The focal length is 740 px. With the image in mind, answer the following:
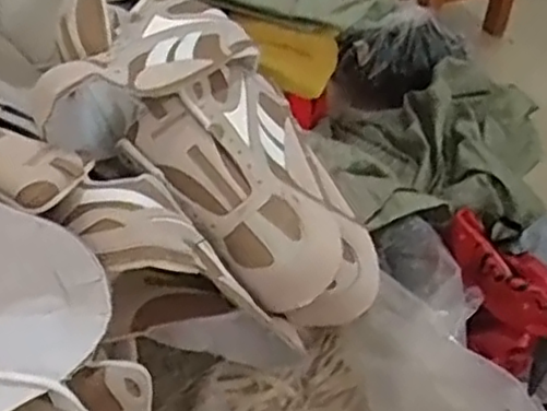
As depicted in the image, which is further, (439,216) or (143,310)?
(439,216)

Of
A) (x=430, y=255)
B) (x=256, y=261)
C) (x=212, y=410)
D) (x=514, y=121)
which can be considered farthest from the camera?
(x=514, y=121)

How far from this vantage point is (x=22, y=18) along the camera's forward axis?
72.4cm

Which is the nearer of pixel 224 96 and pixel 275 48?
pixel 224 96

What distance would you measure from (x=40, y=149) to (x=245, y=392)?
1.001 ft

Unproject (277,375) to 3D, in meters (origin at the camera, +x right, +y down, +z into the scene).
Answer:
(0.004, 0.161, 0.703)

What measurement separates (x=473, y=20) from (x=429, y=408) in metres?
1.107

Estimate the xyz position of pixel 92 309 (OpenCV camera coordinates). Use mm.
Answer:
(-127, 73, 520)

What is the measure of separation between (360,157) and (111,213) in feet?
1.403

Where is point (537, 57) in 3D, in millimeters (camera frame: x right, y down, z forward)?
(567, -317, 1597)

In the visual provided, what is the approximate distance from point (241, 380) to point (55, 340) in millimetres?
248

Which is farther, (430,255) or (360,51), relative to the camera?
(360,51)

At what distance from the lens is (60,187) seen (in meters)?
0.534

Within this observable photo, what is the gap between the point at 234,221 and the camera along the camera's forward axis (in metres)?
0.616

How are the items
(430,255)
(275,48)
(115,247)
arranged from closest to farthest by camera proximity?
1. (115,247)
2. (430,255)
3. (275,48)

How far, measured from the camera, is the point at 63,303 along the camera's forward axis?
1.716 feet

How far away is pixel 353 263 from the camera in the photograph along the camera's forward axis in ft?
2.146

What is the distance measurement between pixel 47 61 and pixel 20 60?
0.026 m

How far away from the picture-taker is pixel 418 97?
3.696ft

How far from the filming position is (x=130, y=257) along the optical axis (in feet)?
1.713

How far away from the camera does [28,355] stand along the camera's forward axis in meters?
0.484

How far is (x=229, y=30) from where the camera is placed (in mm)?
678

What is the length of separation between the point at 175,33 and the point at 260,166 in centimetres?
13.7
